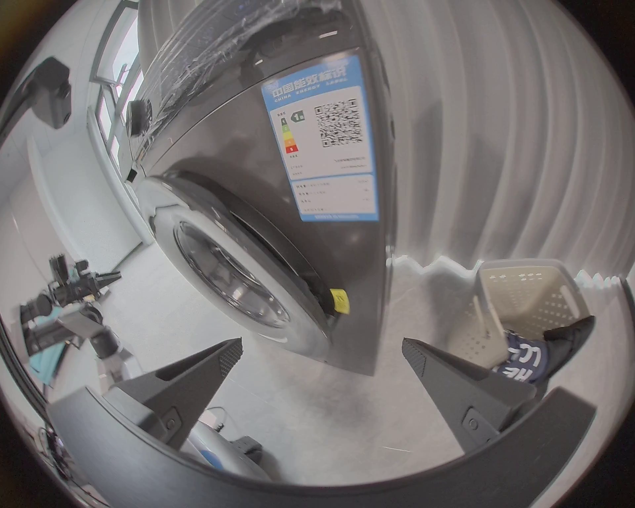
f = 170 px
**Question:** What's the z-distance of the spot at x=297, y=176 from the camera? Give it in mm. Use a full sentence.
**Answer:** In this image, the depth of the spot at x=297, y=176 is roughly 122 mm.

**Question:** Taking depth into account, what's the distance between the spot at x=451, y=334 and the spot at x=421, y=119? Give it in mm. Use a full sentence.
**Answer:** The distance separating the spot at x=451, y=334 and the spot at x=421, y=119 is roughly 757 mm.

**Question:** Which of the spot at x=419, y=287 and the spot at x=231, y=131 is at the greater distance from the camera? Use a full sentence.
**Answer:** Between the spot at x=419, y=287 and the spot at x=231, y=131, the more distant from the lens is the spot at x=419, y=287.

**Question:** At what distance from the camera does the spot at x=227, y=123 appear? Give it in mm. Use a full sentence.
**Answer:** Seen from the camera, the spot at x=227, y=123 lies at a depth of 107 mm.

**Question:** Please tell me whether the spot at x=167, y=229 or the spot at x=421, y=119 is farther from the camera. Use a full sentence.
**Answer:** Of the spot at x=167, y=229 and the spot at x=421, y=119, the one sitting further away is the spot at x=421, y=119.

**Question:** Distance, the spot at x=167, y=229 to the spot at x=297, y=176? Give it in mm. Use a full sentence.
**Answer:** The 3D distance between the spot at x=167, y=229 and the spot at x=297, y=176 comes to 323 mm.

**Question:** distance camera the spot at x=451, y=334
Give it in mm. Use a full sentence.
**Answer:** The camera is separated from the spot at x=451, y=334 by 493 mm.

